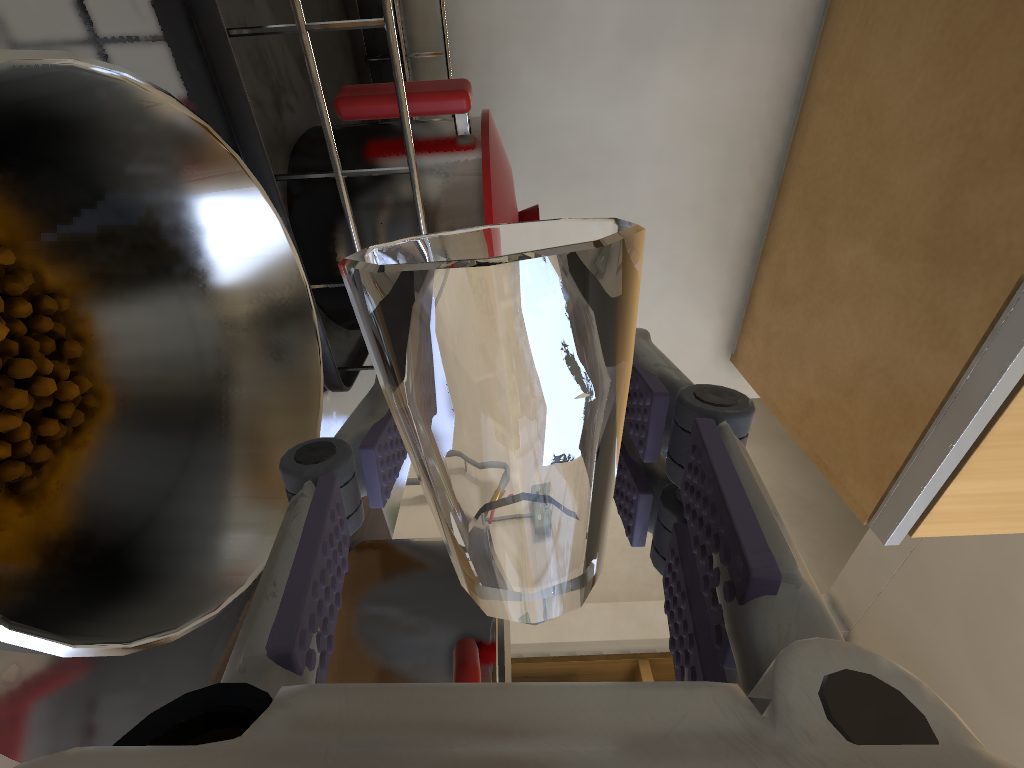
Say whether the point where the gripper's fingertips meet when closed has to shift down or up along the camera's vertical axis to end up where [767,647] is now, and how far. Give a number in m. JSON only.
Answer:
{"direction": "down", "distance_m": 0.019}

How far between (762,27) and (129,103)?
2.199 ft

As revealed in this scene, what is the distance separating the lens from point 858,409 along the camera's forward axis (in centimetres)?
48.8

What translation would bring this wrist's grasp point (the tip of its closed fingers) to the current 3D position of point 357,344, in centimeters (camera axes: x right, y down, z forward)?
(-16.3, -5.1, 33.1)

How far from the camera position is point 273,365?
0.631 feet

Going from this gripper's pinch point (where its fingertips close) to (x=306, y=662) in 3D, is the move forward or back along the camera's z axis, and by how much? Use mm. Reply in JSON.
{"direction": "back", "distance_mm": 70}

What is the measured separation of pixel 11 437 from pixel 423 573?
251 mm

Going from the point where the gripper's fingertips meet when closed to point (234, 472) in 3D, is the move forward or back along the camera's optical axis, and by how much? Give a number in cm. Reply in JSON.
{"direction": "forward", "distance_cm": 4.7}

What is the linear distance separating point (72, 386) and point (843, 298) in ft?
2.11

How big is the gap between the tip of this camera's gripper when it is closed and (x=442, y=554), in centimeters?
25.8

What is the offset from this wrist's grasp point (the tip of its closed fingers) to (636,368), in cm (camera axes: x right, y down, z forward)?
(3.1, -1.3, -2.4)

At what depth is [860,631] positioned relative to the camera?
1302mm

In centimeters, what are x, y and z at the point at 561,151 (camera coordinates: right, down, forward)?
(6.7, -31.5, 59.3)

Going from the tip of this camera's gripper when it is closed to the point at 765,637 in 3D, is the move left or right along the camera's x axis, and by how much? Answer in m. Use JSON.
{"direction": "right", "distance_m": 0.029}

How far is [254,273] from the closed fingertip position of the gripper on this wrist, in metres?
0.13

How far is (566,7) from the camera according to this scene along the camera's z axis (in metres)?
0.51

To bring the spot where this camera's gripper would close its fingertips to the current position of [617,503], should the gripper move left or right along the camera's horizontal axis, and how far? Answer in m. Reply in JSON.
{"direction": "right", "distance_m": 0.030}

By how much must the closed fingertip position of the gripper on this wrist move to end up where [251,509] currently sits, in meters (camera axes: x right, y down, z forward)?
(-0.099, 0.039, 0.036)

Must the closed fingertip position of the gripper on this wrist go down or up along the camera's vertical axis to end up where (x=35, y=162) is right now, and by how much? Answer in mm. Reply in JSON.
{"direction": "up", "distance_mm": 75}

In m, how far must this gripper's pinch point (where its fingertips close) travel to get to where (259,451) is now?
0.12
